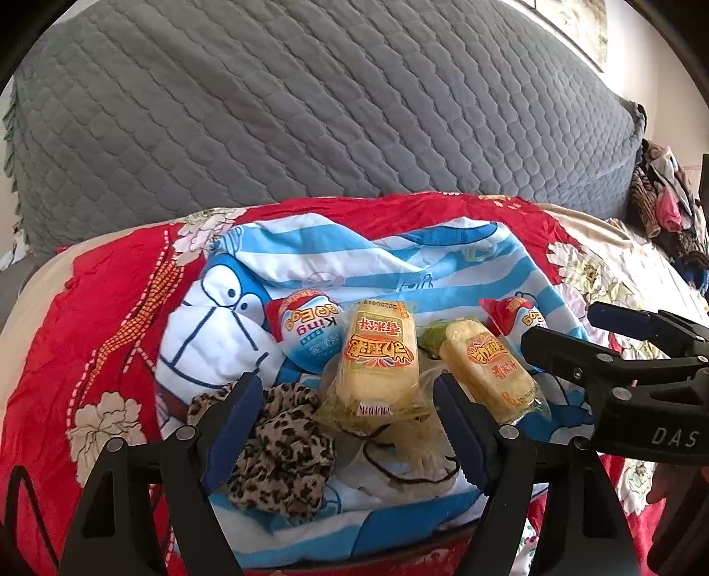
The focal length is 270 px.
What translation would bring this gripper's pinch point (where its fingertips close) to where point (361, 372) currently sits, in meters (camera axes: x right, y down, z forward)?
(0.005, -0.002, -0.005)

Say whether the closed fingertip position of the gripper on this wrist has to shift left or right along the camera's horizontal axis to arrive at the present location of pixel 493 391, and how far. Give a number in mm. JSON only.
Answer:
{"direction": "right", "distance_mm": 81}

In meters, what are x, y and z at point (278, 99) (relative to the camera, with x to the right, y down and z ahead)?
(-0.111, -0.314, 0.324)

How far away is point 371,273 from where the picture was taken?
22.4 cm

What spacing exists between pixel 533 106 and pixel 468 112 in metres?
0.217

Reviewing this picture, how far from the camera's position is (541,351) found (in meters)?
0.103

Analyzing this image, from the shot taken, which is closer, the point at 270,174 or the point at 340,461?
the point at 340,461

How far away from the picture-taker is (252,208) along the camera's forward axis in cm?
35.5

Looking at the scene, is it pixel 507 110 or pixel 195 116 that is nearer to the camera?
pixel 195 116

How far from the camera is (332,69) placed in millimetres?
315

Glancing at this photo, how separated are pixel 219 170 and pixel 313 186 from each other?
16.1 centimetres

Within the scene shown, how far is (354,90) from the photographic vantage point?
1.132 ft

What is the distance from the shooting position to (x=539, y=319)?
0.565ft

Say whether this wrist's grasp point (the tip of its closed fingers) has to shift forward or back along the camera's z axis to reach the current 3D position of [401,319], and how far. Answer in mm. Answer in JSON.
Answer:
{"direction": "forward", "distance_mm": 24}

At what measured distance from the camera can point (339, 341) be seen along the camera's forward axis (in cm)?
16.9

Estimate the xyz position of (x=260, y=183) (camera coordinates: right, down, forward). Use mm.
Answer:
(-148, -198, 402)

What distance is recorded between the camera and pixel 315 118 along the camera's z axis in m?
0.360

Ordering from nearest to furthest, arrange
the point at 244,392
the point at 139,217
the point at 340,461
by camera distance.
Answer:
the point at 244,392, the point at 340,461, the point at 139,217

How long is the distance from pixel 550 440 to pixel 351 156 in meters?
0.464

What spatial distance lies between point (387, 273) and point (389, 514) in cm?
17.7

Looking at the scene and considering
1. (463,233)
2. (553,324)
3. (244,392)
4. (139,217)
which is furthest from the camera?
(139,217)

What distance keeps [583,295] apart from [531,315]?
17.9 centimetres

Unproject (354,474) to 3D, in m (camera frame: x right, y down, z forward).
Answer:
(0.002, 0.083, 0.115)

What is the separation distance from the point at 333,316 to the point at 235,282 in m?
0.086

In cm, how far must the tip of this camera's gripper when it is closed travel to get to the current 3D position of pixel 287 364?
5.9

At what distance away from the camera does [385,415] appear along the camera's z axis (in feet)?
0.398

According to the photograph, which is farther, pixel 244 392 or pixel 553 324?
pixel 553 324
